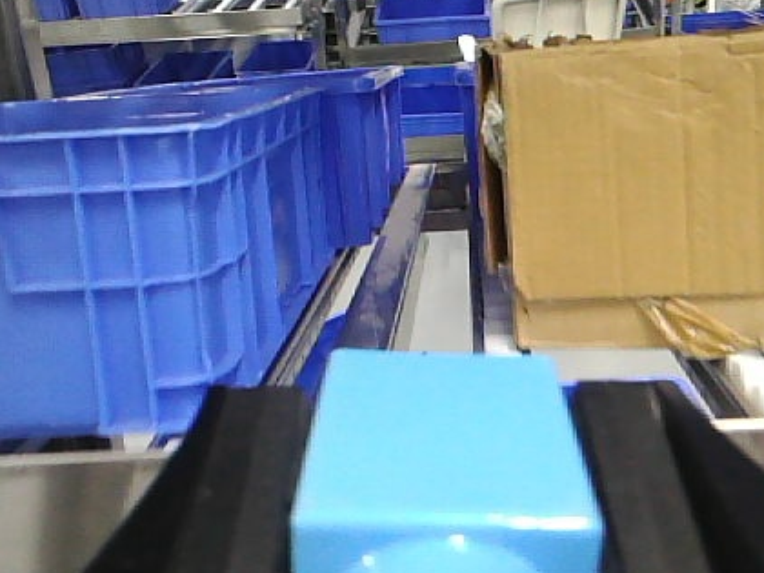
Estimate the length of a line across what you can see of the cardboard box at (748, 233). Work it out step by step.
Real size ~ 18.3 cm
Edge pixels: (747, 31), (749, 346)
Size in pixels = sqrt((749 - 747)**2 + (346 - 31)**2) = 315 px
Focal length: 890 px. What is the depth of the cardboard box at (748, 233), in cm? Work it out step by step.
Depth = focal length * real size / size in pixels = 890 * 18.3 / 315 = 51.7 cm
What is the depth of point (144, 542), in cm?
8.4
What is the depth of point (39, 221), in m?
0.436
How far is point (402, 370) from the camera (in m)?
0.110
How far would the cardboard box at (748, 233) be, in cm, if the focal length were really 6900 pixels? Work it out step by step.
Depth = focal length * real size / size in pixels = 6900 * 18.3 / 315 = 400.9 cm
